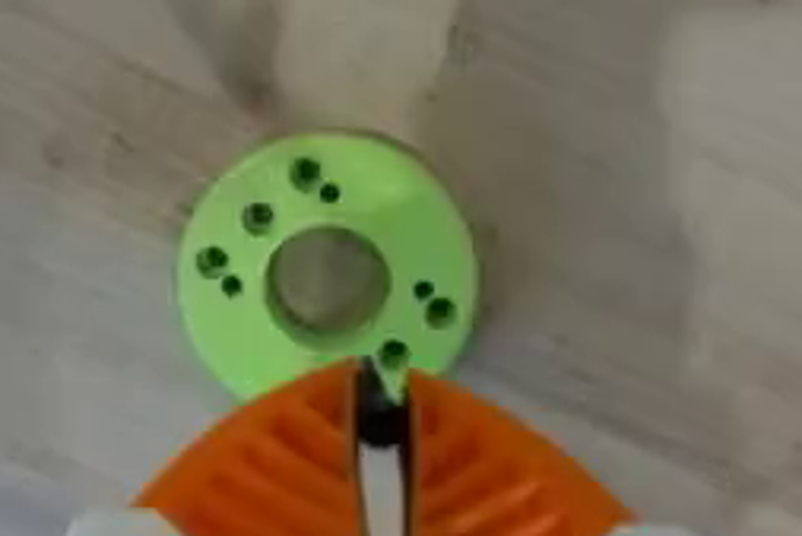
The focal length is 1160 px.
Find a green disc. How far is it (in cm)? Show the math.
Position in the image: (328, 182)
Edge pixels: (179, 266), (477, 266)
Apparent size = 477 − 179 = 298 px
Physical size ≈ 8.6 cm
Depth = focal length × physical size ÷ apparent size = 1160 × 8.6 ÷ 298 = 33.5 cm
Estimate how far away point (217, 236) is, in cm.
33.3
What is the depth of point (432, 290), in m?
0.343
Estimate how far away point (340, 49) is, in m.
0.334
